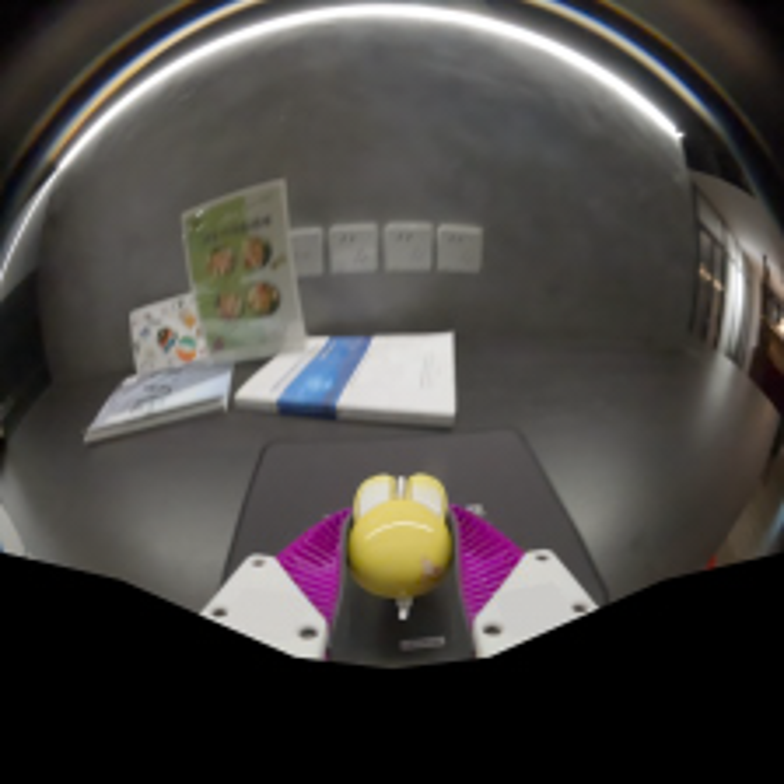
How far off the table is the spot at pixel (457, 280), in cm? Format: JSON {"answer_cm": 12.5}
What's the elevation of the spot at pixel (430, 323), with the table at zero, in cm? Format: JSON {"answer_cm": 3.5}
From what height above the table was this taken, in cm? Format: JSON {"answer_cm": 22.1}
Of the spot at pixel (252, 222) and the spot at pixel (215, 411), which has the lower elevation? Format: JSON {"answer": "spot at pixel (215, 411)"}
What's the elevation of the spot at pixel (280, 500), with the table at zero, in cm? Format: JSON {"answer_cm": 0.0}
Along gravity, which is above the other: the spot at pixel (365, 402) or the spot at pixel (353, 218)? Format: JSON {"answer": "spot at pixel (353, 218)"}
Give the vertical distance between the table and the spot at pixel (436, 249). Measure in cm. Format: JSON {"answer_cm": 18.7}
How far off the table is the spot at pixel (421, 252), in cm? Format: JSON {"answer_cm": 18.0}
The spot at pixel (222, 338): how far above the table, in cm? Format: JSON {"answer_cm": 5.4}
